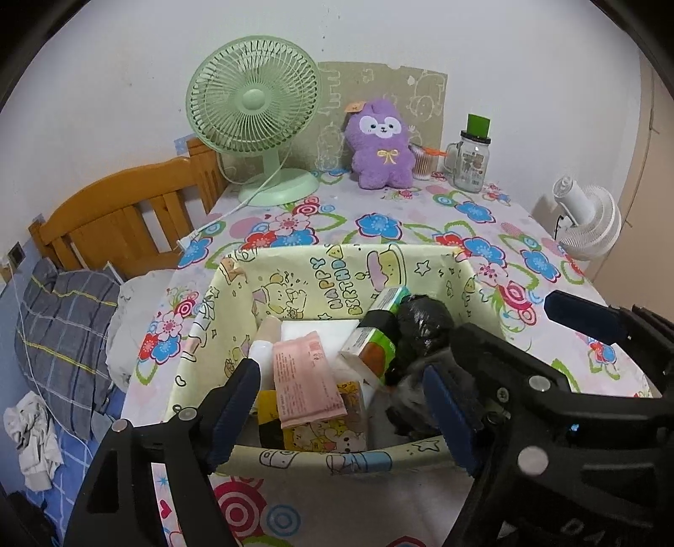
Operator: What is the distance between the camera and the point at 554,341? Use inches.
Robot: 9.2 inches.
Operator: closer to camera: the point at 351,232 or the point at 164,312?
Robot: The point at 164,312.
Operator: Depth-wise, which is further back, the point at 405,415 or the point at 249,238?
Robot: The point at 249,238.
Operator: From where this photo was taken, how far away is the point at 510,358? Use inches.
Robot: 2.8 inches.
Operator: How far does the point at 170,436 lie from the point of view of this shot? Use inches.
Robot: 2.3 inches.
